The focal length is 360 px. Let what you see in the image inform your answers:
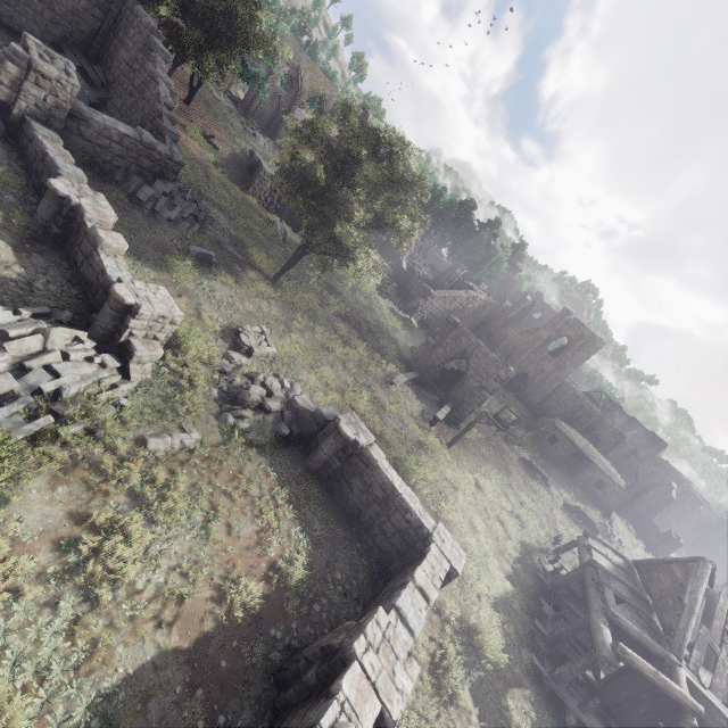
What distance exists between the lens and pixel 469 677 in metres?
11.0

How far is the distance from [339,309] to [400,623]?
19419 millimetres

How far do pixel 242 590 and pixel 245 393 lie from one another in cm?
572

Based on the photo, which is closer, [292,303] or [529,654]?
[529,654]

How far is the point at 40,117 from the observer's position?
12.8 meters

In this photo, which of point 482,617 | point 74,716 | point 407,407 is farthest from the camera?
point 407,407

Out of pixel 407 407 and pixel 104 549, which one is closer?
pixel 104 549

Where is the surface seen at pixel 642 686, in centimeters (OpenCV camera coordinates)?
(1012, 1174, 1325)

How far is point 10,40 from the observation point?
1634 cm

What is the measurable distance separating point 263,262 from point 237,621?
1757 centimetres

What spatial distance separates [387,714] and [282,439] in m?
7.85

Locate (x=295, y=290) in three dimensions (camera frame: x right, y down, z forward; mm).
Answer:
(-3985, -4249, 21078)

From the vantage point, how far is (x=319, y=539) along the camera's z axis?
10.7 metres

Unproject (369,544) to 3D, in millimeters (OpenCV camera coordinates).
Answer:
(168, 5928, 11969)

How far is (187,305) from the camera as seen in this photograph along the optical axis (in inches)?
541

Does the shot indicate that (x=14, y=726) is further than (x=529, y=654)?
No

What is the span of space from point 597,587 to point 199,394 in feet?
60.6

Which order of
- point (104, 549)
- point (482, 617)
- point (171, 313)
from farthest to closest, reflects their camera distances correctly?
point (482, 617), point (171, 313), point (104, 549)

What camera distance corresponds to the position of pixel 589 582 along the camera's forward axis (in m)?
16.7

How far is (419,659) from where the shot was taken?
10.4 metres

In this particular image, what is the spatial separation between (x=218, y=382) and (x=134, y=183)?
1077 centimetres

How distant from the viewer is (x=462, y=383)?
84.5 ft

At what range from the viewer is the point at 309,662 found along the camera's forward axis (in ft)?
23.1
